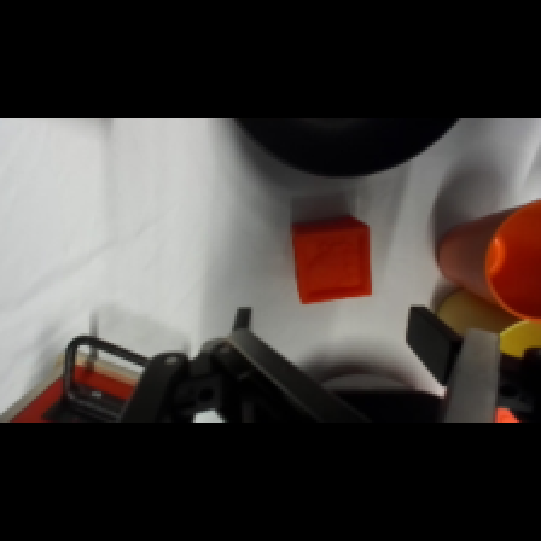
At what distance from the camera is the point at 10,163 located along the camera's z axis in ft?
0.819

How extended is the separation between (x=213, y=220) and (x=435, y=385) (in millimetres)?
289

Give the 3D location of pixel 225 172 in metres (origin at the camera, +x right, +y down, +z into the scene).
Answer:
(-0.040, -0.088, 0.253)

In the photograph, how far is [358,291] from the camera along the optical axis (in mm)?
231

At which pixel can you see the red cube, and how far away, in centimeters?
(329, 259), 22.4 centimeters

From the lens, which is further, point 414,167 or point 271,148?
point 414,167

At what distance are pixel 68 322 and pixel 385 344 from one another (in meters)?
0.323

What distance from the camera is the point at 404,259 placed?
27.5 cm

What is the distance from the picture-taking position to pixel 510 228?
9.75 inches

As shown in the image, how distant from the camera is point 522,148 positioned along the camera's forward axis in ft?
0.803

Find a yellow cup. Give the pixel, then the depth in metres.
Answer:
(493,320), 0.219 metres

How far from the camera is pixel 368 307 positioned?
0.290 metres

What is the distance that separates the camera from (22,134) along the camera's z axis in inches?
9.57

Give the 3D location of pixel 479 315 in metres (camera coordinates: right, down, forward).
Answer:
(0.167, 0.033, 0.235)

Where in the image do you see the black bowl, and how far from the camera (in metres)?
(344, 146), 0.231 metres

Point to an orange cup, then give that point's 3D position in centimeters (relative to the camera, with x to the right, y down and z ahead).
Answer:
[498, 257], at (20.6, -1.5, 26.5)

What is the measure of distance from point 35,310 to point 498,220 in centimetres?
40.5

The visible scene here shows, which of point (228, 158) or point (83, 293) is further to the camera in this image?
point (83, 293)

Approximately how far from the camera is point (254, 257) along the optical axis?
27.5 centimetres

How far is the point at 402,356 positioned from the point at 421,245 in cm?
11.8

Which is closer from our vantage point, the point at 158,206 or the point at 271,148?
the point at 271,148
